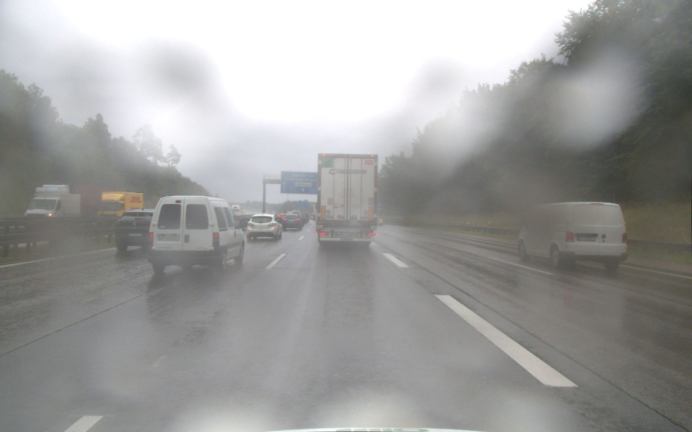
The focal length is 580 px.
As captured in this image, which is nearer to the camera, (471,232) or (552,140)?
(471,232)

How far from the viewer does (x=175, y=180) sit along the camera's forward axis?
13.8 meters

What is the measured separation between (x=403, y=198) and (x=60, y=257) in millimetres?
13312

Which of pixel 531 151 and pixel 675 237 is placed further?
pixel 531 151

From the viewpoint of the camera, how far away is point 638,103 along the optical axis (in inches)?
1597

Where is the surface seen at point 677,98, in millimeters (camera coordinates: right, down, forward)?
(20734, -6931, 37013)

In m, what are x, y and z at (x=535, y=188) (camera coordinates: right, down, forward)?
(21.47, -2.69, 67.82)

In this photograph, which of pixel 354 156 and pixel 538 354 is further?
pixel 354 156

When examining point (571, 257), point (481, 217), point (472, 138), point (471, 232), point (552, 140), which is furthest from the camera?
point (472, 138)

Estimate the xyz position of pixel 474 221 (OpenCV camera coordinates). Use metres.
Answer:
(13.94, 0.95, 65.80)

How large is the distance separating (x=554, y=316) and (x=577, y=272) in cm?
746

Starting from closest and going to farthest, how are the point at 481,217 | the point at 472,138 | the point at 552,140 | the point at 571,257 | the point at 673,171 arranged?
1. the point at 571,257
2. the point at 673,171
3. the point at 552,140
4. the point at 481,217
5. the point at 472,138

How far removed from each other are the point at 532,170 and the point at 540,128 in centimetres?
688

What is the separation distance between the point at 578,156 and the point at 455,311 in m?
50.3

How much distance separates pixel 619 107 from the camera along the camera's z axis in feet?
149

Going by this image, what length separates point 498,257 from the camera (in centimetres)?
2120

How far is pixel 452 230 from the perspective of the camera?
213ft

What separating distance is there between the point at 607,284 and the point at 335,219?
1195 centimetres

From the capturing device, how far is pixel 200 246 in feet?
45.4

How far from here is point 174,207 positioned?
45.7 ft

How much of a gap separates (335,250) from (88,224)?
1062cm

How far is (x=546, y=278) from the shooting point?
16.2 metres

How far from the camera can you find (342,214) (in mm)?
25020
